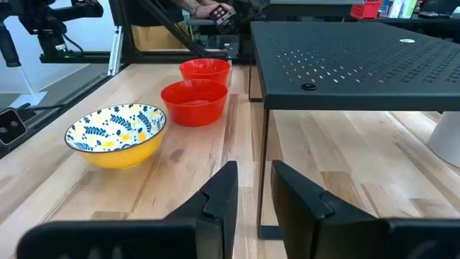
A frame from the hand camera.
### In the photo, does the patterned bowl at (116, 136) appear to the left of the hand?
yes

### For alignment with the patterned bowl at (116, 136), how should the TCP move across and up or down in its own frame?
left: 7.3 in, down: 2.9 in

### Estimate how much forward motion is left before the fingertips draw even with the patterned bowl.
8.8 in

